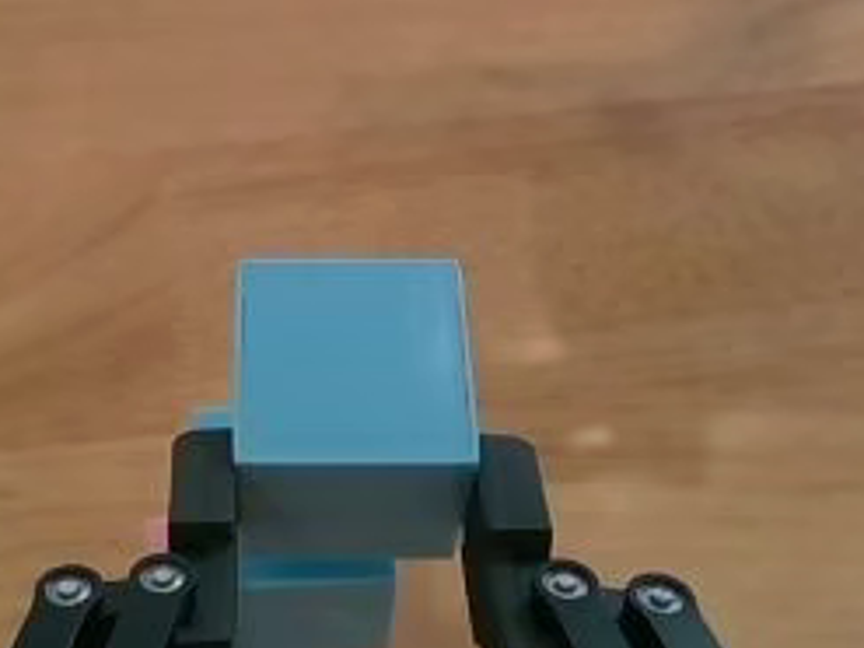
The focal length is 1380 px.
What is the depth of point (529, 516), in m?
0.161
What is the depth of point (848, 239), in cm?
30.5
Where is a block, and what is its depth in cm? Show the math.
Position in the image: (358, 397)
Opposite edges: (356, 260), (356, 555)
Apparent size = 555 − 260 = 295 px
True size ≈ 3.9 cm
Depth = focal length × true size ÷ apparent size = 1380 × 3.9 ÷ 295 = 18.2 cm
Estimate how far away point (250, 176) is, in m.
0.323
